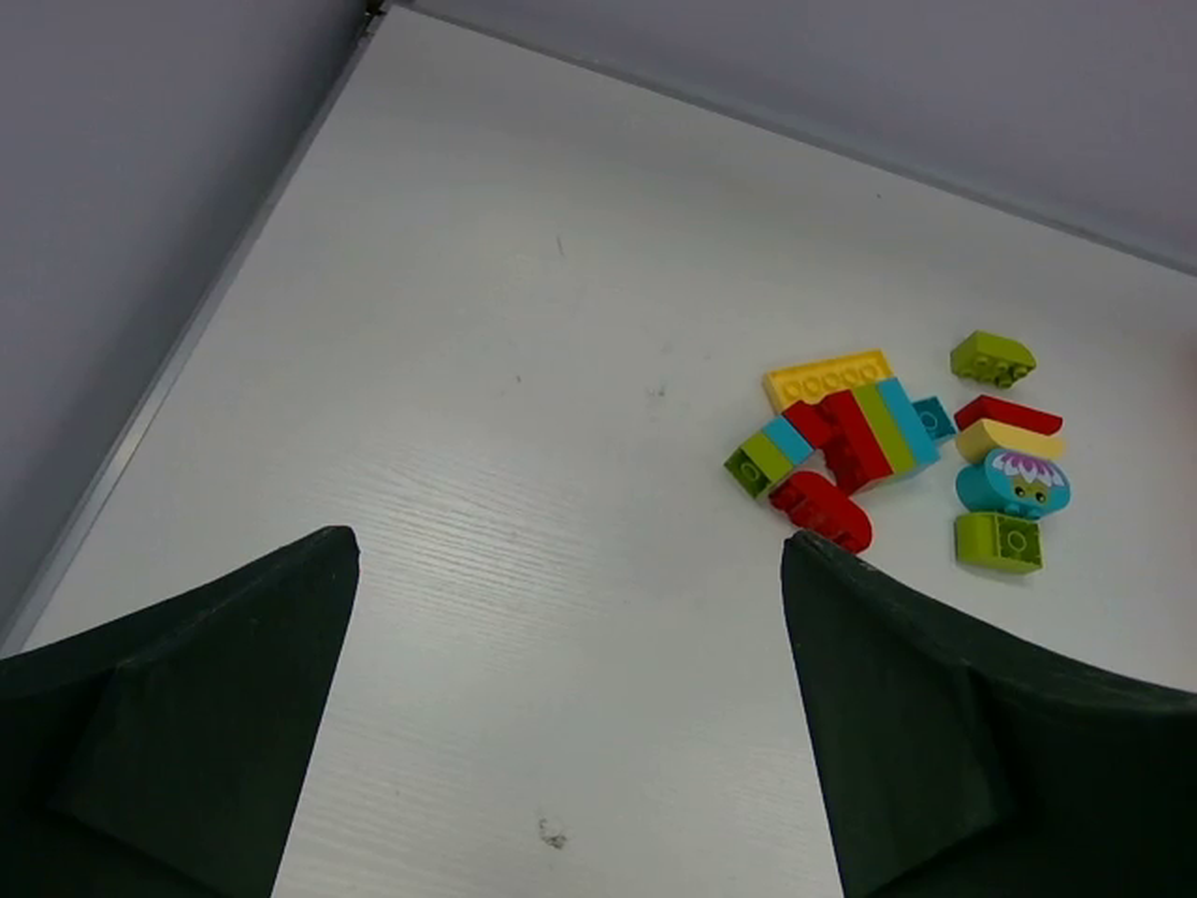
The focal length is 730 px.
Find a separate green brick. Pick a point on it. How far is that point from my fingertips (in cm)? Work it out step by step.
Where the fingertips would meet: at (563, 544), depth ≈ 14.9 cm
Separate green brick: at (995, 541), depth ≈ 46.2 cm
Ahead = object depth - fingertip depth = 46.2 - 14.9 = 31.3 cm
Right of the fingertips ≈ 26.4 cm
Down from the fingertips ≈ 3.4 cm
Total distance = √(ahead² + right² + down²) = √(31.3² + 26.4² + 3.4²) = 41.1 cm
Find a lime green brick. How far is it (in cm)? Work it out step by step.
Location: (883, 425)
Opposite edges: (864, 387), (906, 471)
Span in the image = √((906 - 864)² + (471 - 387)²) = 94 px
Actual span ≈ 6.1 cm
Depth = focal length · actual span / span in the image = 730 · 6.1 / 94 = 47.4 cm
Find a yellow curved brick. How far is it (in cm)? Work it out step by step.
Location: (986, 434)
Opposite edges: (956, 442), (1057, 437)
Span in the image = √((1057 - 956)² + (442 - 437)²) = 101 px
Actual span ≈ 6.5 cm
Depth = focal length · actual span / span in the image = 730 · 6.5 / 101 = 47.0 cm
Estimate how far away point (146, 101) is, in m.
0.414
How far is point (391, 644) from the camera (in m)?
0.395
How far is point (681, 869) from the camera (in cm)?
37.5
